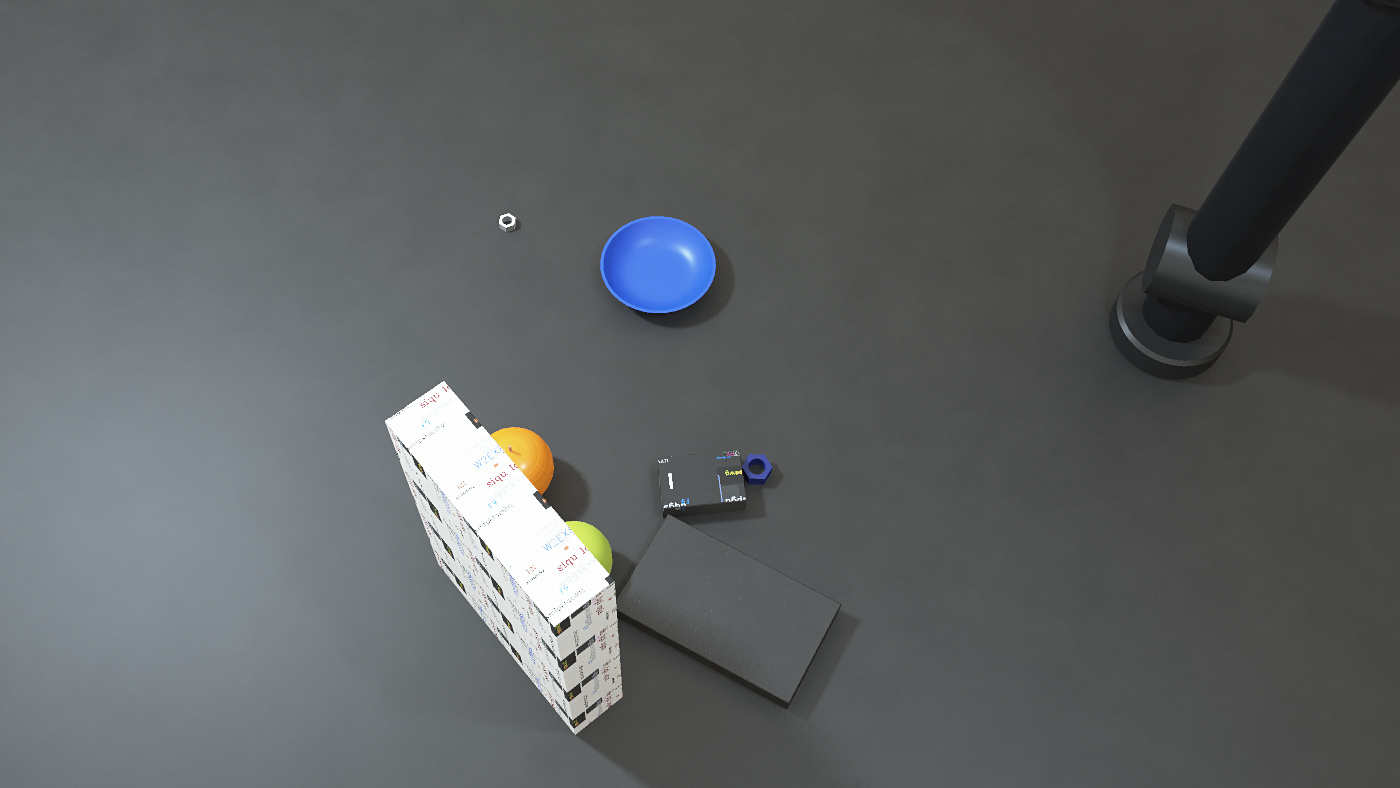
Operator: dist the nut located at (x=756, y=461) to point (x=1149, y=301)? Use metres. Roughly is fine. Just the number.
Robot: 0.4
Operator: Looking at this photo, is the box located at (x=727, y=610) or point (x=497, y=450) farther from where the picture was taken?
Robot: box located at (x=727, y=610)
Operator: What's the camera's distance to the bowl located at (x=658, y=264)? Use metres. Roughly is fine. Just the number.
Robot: 1.4
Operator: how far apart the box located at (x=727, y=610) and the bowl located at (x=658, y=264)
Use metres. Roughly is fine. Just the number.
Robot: 0.4
